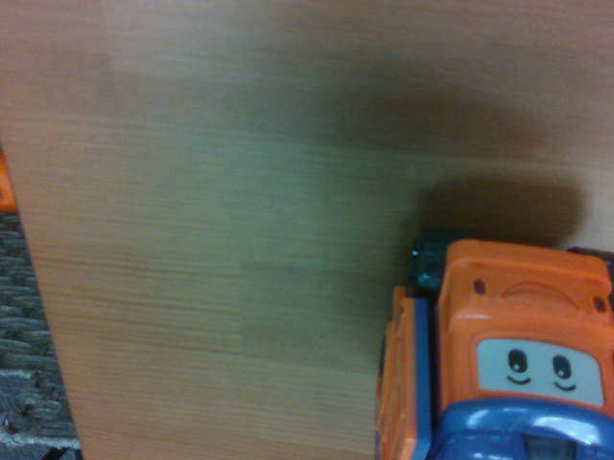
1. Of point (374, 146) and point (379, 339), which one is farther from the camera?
point (379, 339)
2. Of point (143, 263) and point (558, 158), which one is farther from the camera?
point (143, 263)
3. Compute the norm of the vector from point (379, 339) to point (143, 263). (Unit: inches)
3 inches
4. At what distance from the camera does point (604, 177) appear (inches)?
6 inches
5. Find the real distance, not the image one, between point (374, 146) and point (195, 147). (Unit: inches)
2 inches
